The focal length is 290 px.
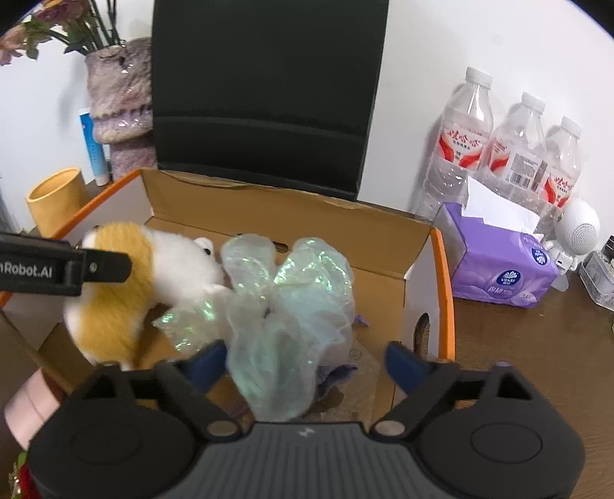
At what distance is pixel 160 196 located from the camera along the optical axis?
0.30 metres

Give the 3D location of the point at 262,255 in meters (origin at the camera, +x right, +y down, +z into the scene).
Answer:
(-0.029, -0.014, 0.180)

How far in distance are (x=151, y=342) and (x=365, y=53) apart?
0.30 metres

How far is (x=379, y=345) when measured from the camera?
22.8 cm

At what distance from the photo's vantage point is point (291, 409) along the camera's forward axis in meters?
0.12

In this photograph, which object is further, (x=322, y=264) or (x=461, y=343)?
(x=461, y=343)

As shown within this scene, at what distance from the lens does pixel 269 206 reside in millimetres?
272

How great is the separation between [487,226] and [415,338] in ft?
0.51

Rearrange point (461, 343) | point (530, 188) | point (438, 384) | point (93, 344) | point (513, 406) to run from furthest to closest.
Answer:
point (530, 188) → point (461, 343) → point (93, 344) → point (438, 384) → point (513, 406)

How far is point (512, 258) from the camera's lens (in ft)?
0.75

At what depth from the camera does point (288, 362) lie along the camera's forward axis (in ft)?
0.40

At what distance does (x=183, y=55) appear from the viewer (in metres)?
0.21

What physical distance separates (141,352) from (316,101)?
0.27 metres

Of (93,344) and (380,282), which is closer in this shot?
(93,344)

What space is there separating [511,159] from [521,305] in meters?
0.17

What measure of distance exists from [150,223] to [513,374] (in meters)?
0.37

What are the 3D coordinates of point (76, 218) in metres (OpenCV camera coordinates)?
(-0.227, -0.058, 0.208)

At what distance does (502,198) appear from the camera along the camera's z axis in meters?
0.27

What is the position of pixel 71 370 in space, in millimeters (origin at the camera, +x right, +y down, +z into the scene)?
(-208, 81, 176)

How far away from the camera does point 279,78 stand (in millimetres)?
216

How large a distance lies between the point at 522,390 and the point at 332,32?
0.887 ft

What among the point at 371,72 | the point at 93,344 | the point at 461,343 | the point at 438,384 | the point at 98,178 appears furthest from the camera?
the point at 98,178

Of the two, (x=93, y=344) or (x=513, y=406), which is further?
(x=93, y=344)
